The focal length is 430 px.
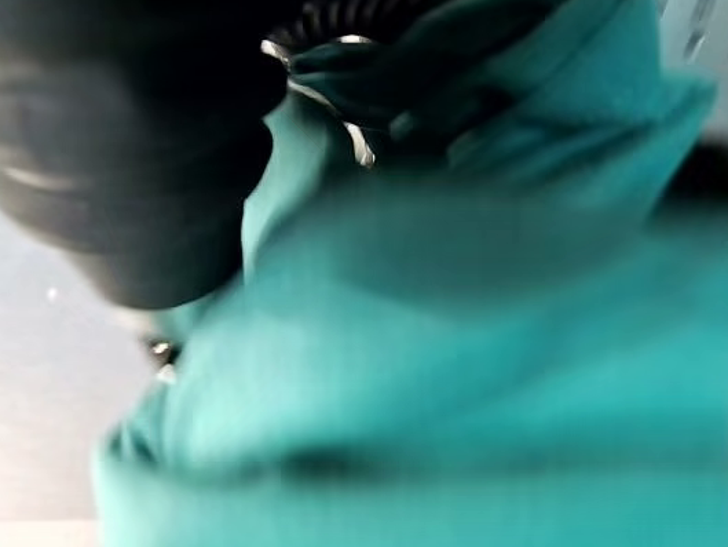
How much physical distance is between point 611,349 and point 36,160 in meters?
0.089

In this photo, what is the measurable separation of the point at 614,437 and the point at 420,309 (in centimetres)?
3.2

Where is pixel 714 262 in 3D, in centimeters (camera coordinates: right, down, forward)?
(5.9, -0.2, 7.5)

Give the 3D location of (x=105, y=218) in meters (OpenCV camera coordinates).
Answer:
(-0.042, -0.009, 0.069)

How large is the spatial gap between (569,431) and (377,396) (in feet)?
0.090

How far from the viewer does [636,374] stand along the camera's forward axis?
2.58 inches

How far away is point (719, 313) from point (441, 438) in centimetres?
4.8

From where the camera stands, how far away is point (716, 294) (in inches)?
2.80

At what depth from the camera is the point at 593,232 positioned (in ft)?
0.249

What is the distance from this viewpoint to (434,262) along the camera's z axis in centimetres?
7.4

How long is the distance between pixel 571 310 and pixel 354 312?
0.115 feet

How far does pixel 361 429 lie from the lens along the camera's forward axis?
0.210 feet

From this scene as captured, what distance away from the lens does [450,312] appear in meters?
0.070

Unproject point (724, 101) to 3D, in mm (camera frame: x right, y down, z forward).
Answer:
(134, -64, 168)

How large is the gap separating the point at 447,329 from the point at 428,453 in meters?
0.019

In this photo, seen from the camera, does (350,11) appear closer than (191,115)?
No

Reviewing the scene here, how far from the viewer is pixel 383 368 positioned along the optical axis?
2.73 inches

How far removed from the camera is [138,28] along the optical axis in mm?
51

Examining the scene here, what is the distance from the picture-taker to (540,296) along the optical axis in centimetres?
7.1
